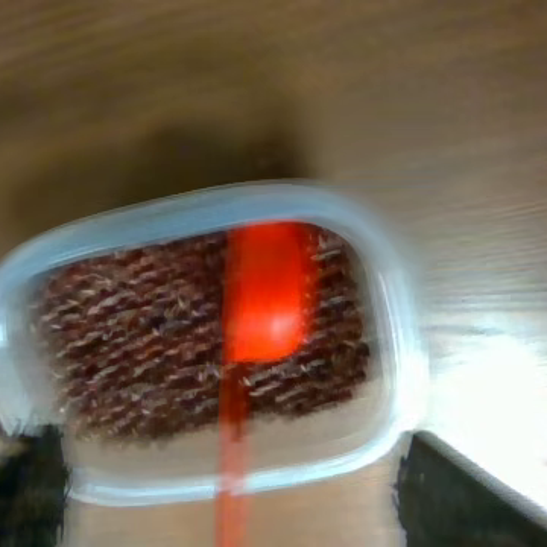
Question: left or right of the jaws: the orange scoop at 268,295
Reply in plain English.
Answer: With respect to the fingers, the orange scoop at 268,295 is located on the right.

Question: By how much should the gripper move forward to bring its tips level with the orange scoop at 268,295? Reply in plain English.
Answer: For the fingertips to be even with the orange scoop at 268,295, the arm must advance 9.8 cm.

